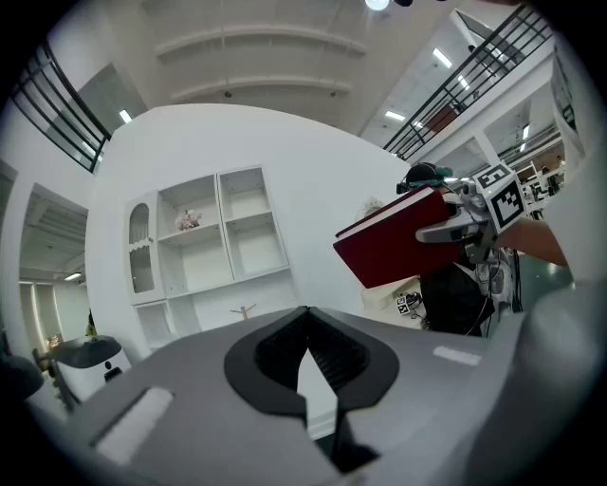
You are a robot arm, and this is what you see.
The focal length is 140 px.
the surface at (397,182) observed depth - 140.7 cm
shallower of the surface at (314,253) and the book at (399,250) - The book at (399,250)
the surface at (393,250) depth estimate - 24.5 cm
